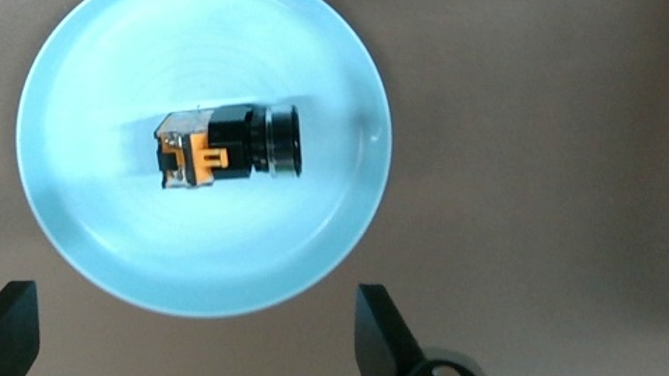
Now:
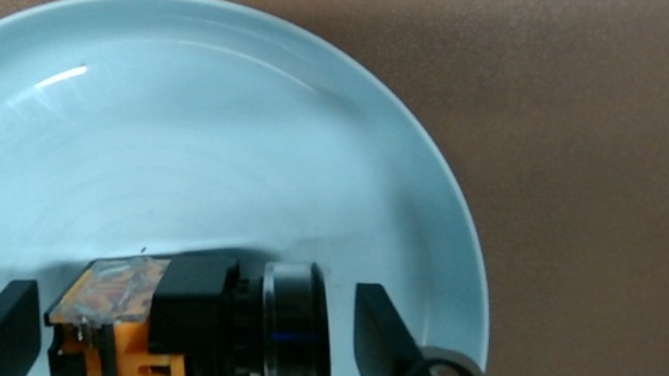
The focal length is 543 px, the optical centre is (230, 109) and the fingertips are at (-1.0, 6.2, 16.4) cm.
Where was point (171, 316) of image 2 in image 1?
[219, 132]
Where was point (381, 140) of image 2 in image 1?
[330, 35]
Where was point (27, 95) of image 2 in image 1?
[127, 21]
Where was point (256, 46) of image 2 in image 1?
out of view
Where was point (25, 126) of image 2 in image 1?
[128, 37]
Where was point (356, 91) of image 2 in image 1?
[316, 10]
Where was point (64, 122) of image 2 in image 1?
[150, 35]
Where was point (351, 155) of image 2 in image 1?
[313, 46]
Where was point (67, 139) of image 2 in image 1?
[152, 44]
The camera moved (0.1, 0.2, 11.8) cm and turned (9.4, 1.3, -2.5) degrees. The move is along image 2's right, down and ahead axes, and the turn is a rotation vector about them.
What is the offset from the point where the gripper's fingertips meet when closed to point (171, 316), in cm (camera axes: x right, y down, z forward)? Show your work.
In image 1: (219, 132)
Lens distortion: small
With the camera's turn undone = (219, 132) rotated by (-9.4, -1.3, 2.5) degrees = (203, 222)
Disparity in y = 222 - 316 = -94 px
Pixels from centre = 222 - 109 = 113 px
Depth = (focal length * move down - pixels from centre * move ahead) / disparity = (543 * 0.2 - 113 * 11.8) / (-94) = (108.6 - 1333.4) / (-94) = -1224.8 / (-94) = 13.0 cm
Right of the camera = (x - centre x) * depth / focal length = (171 - 230) * 13.0 / 543 = -1.4 cm
Down from the camera = (y - centre y) * depth / focal length = (316 - 109) * 13.0 / 543 = 5.0 cm
Offset = (right, down, depth) - fingertips = (-1.4, 5.0, 13.0) - (-1.0, 6.2, 16.4) = (-0.4, -1.2, -3.4) cm
Between the fingers? maybe
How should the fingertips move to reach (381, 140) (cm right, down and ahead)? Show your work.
In image 1: (330, 35)
Lens distortion: small
With the camera's turn undone = (330, 35) rotated by (-9.4, -1.3, 2.5) degrees = (318, 129)
Disparity in x = 318 - 381 = -63 px
Pixels from centre = 318 - 230 = 88 px
Depth = (focal length * move right - pixels from centre * move ahead) / disparity = (543 * 0.1 - 88 * 11.8) / (-63) = (54.3 - 1038.4) / (-63) = -984.1 / (-63) = 15.6 cm
Right of the camera = (x - centre x) * depth / focal length = (381 - 230) * 15.6 / 543 = 4.3 cm
Down from the camera = (y - centre y) * depth / focal length = (140 - 109) * 15.6 / 543 = 0.9 cm
Offset = (right, down, depth) - fingertips = (4.3, 0.9, 15.6) - (-1.0, 6.2, 16.4) = (5.3, -5.3, -0.8) cm
Between the fingers? no
